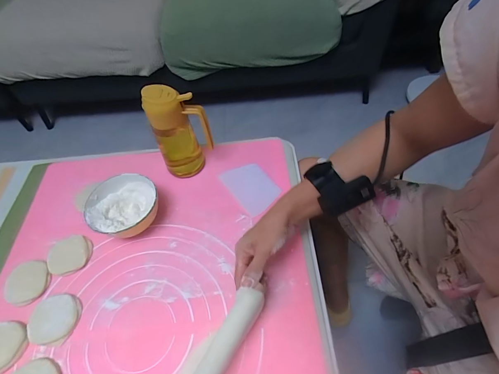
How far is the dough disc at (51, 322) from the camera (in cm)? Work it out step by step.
Endpoints: (29, 319), (79, 319)
Real size ≈ 7.4 cm
Size in pixels = 79 - 29 = 50 px
Focal length ≈ 300 px
Distance = focal length * real size / size in pixels = 300 * 7.4 / 50 = 44.4 cm
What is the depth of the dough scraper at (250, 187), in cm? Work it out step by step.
Endpoints: (228, 170), (264, 210)
Real size ≈ 10.4 cm
Size in pixels = sqrt((264 - 228)^2 + (210 - 170)^2) = 54 px
Distance = focal length * real size / size in pixels = 300 * 10.4 / 54 = 57.8 cm
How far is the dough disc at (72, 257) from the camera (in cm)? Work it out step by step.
Endpoints: (47, 255), (91, 255)
Real size ≈ 7.4 cm
Size in pixels = 91 - 47 = 44 px
Distance = focal length * real size / size in pixels = 300 * 7.4 / 44 = 50.5 cm
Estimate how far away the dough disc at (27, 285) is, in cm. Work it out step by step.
Endpoints: (5, 282), (49, 282)
Real size ≈ 7.2 cm
Size in pixels = 49 - 5 = 44 px
Distance = focal length * real size / size in pixels = 300 * 7.2 / 44 = 49.1 cm
